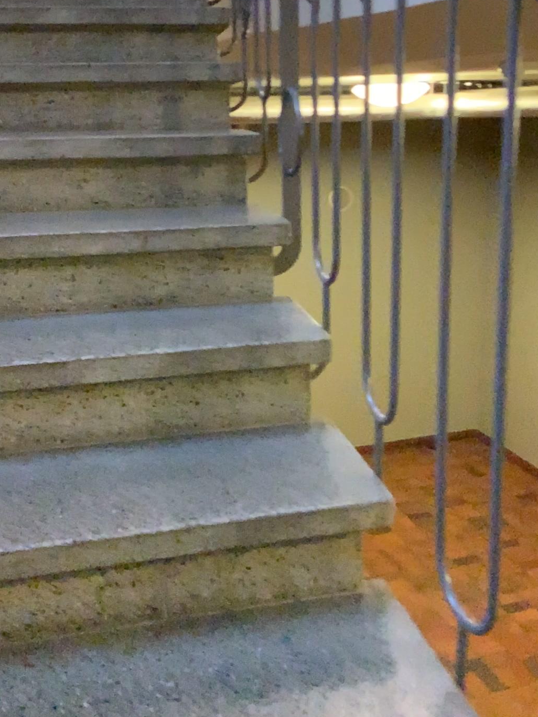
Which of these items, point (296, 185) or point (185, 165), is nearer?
point (296, 185)

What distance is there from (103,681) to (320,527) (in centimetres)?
36

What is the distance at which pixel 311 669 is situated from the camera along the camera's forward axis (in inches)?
45.0

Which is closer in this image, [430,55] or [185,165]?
[185,165]

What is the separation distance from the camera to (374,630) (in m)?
1.22

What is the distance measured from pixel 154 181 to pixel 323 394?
0.74m

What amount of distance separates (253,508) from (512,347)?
61 cm

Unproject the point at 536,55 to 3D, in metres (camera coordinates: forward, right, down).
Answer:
(2.39, 0.79, -0.89)

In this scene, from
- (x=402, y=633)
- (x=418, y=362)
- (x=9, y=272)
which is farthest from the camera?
(x=9, y=272)

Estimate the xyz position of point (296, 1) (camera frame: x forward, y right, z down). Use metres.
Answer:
(1.61, 0.05, -0.71)

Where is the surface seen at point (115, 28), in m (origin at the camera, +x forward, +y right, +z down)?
(2.36, -0.44, -0.95)

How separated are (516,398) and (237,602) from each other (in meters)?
0.63

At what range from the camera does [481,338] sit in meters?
1.15

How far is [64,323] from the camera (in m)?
1.59

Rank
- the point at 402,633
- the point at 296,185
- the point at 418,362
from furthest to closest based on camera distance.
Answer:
the point at 296,185
the point at 418,362
the point at 402,633

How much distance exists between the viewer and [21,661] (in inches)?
46.5

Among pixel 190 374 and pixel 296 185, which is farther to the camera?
pixel 296 185

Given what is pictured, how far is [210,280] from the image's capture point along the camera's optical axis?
5.63ft

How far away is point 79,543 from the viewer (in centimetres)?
116

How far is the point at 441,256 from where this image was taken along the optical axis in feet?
3.52

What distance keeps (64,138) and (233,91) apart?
1.58ft

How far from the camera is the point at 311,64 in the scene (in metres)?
2.40

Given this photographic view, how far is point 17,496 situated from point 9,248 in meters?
0.56
